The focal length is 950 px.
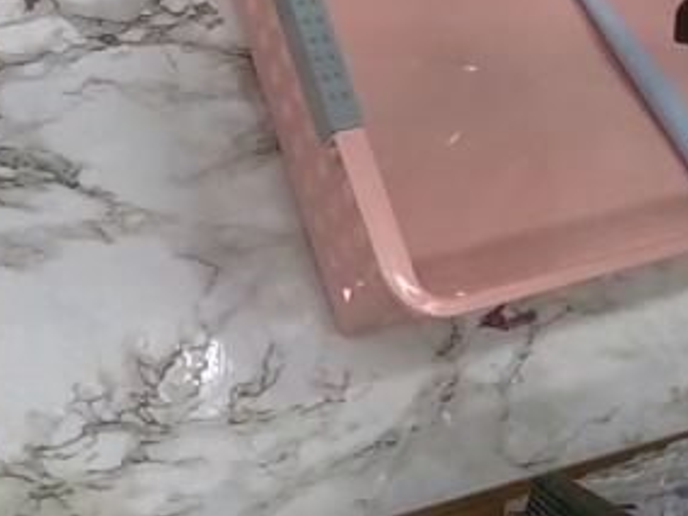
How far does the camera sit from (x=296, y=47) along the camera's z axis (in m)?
0.311

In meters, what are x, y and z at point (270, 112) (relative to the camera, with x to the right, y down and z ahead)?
(-0.030, -0.056, 0.381)

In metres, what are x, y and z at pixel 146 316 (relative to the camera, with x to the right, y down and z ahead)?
(-0.073, 0.022, 0.349)

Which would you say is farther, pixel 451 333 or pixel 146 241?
pixel 451 333

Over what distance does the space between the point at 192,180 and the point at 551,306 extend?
0.528 feet

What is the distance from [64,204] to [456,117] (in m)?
0.170

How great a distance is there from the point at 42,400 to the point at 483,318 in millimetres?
181

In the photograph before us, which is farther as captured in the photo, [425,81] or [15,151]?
[425,81]

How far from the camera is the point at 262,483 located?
34.6 cm

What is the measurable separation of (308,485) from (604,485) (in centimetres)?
10.8

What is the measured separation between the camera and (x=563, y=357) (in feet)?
1.336

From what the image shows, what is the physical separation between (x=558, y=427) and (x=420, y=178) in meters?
0.119

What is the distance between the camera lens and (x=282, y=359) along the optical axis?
363 millimetres

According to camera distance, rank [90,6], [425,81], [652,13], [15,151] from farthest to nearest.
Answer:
[652,13], [425,81], [90,6], [15,151]

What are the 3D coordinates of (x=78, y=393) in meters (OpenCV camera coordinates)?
(-0.095, 0.049, 0.332)

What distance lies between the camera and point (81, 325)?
339mm

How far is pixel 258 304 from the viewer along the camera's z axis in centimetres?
36.5

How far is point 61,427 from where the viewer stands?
32.7cm

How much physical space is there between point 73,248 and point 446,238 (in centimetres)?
15.1

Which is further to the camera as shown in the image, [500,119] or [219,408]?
[500,119]

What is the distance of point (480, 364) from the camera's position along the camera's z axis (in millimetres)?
392

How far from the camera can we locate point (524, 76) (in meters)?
0.436

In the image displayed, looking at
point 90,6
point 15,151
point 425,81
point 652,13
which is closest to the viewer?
point 15,151
